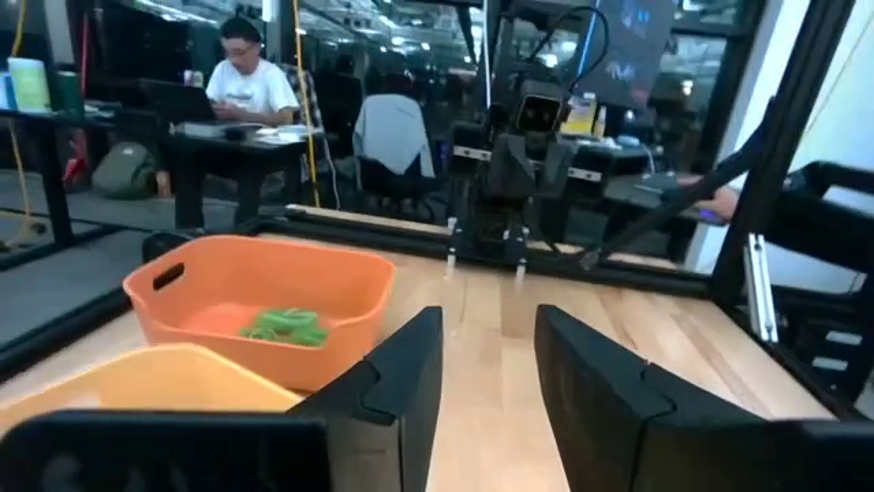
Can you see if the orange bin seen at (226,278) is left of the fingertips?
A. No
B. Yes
B
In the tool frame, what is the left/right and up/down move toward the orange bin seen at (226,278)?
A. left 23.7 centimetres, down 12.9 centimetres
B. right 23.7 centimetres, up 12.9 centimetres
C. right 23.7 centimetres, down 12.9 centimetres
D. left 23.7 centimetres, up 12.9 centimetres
A
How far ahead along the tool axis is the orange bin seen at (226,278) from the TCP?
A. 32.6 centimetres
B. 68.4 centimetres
A
